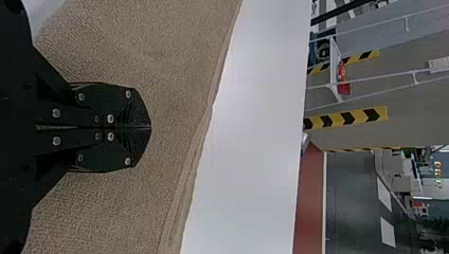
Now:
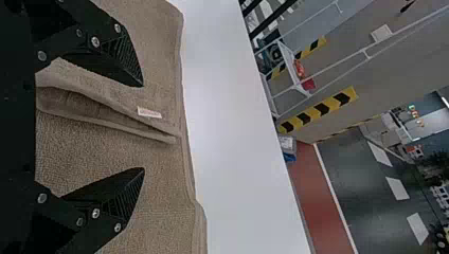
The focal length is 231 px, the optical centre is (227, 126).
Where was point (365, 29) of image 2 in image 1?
[425, 55]
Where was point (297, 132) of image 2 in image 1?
[313, 132]
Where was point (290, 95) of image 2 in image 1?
[322, 93]
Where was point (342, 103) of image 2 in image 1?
[369, 119]
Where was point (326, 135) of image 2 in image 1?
[340, 148]
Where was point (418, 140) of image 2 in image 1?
[429, 199]
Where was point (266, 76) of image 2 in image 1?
[307, 70]
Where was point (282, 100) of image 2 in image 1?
[313, 94]
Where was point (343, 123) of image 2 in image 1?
[361, 141]
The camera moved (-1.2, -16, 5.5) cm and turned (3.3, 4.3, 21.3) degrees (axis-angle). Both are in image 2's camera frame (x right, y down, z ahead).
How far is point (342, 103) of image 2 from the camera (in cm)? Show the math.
Same point in image 1: (369, 119)
Lens distortion: small
With the camera's turn undone = (369, 119) rotated by (-3.3, -4.3, -21.3) degrees = (337, 86)
Shift in y = 86 − 103 = -17 px
Pixels from centre = 86 − 126 = -40 px
Depth = (focal length × move down − pixels from centre × move ahead) / shift = (231 × (-16) − (-40) × 5.5) / (-17) = (-3696 − (-220)) / (-17) = -3476 / (-17) = 204.5 cm
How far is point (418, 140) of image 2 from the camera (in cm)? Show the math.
Same point in image 1: (429, 199)
Lens distortion: small
With the camera's turn undone = (429, 199) rotated by (-3.3, -4.3, -21.3) degrees = (416, 137)
Shift in y = 137 − 140 = -3 px, too small to triangulate
Depth ≈ 1086.9 cm
